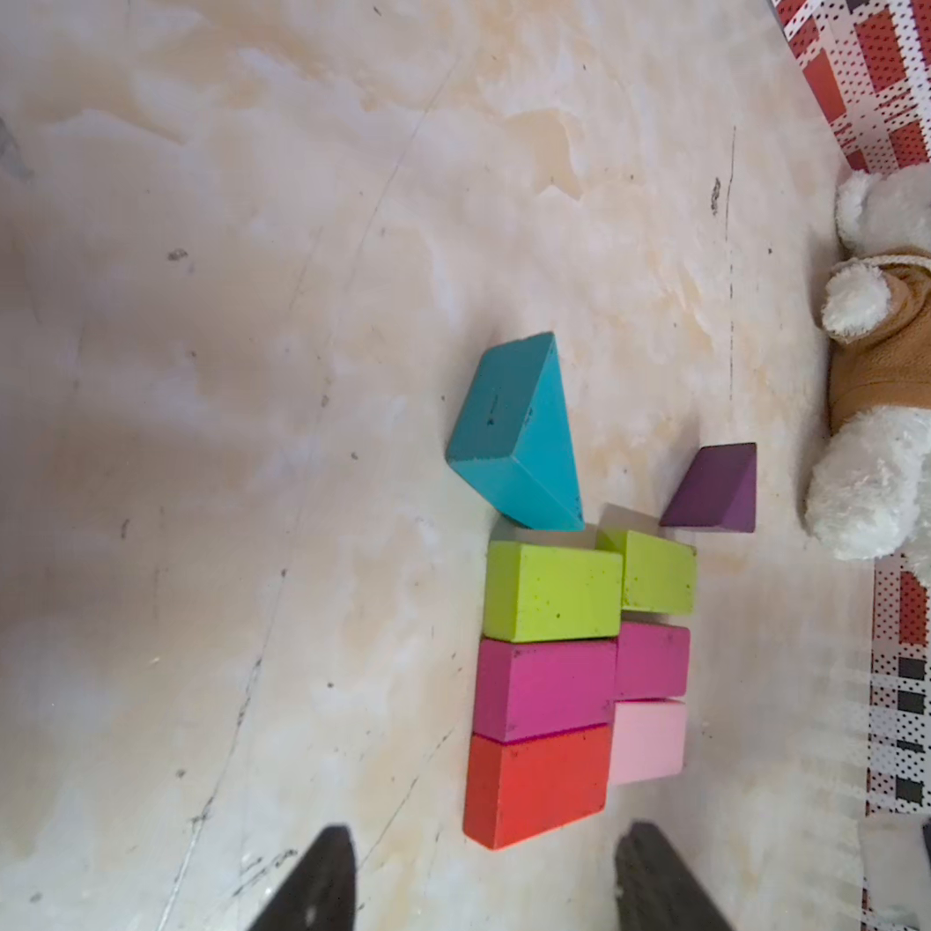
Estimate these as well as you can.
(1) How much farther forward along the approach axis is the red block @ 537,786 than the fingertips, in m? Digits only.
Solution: 0.074
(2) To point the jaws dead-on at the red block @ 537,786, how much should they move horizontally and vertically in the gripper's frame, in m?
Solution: right 0.018, down 0.071
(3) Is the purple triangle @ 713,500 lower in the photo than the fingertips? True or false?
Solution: False.
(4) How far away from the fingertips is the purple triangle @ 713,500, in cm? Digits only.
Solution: 21.6
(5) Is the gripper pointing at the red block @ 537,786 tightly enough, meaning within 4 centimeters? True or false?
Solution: False.
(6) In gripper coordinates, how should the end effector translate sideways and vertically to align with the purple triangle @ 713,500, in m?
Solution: right 0.106, down 0.027
